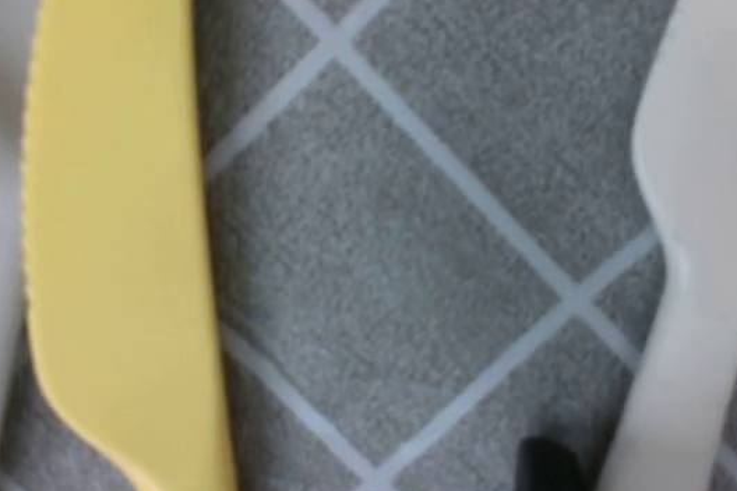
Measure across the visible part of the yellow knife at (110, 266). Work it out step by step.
True size ≈ 2.2 cm
Edge pixels: (25, 274), (209, 257)
Size in pixels = √((209 - 25)² + (274 - 257)²) = 185 px
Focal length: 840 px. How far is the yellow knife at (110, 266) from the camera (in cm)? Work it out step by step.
Depth = focal length × true size / size in pixels = 840 × 2.2 / 185 = 10.0 cm
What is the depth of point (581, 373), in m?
0.121
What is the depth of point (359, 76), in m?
0.113
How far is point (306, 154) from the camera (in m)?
0.114
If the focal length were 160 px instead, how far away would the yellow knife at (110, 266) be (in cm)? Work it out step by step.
Depth = focal length × true size / size in pixels = 160 × 2.2 / 185 = 1.9 cm
